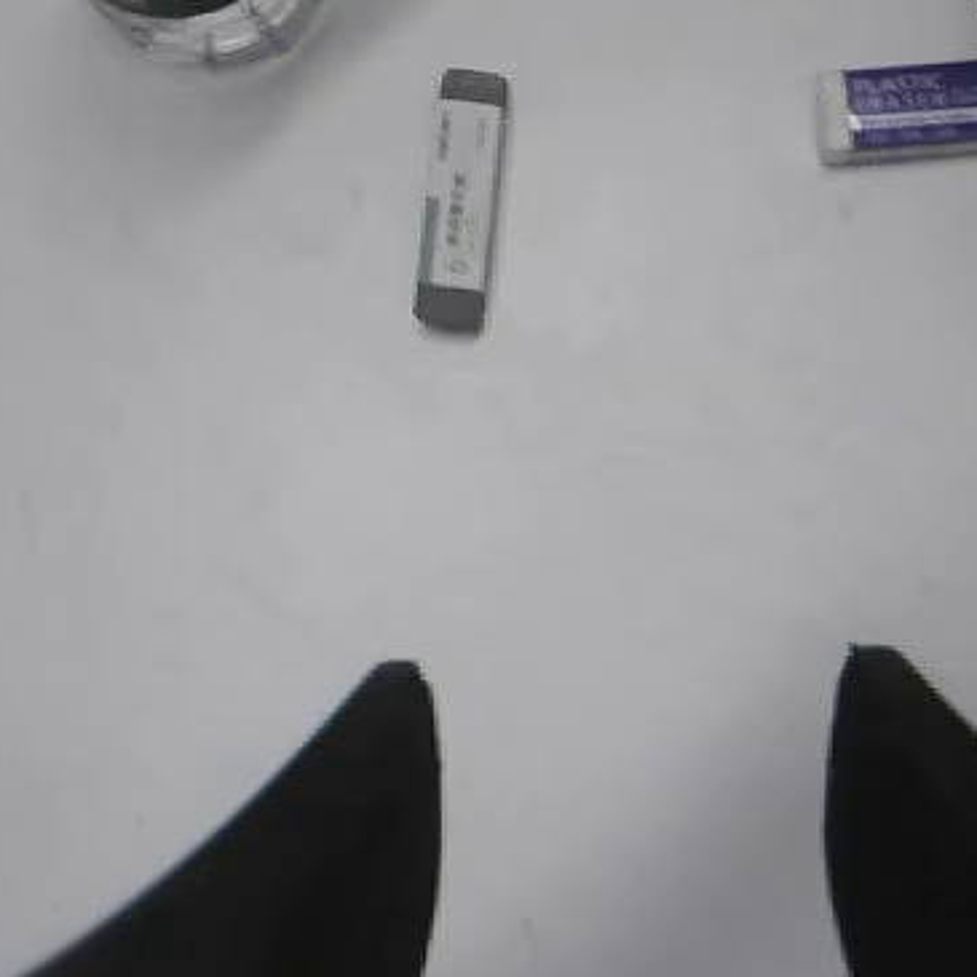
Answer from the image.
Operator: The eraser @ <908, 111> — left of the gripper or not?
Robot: Nope
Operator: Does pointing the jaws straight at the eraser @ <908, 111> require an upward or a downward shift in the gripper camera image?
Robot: Up
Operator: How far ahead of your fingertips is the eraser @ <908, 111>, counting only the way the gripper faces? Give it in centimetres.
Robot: 21.8 centimetres
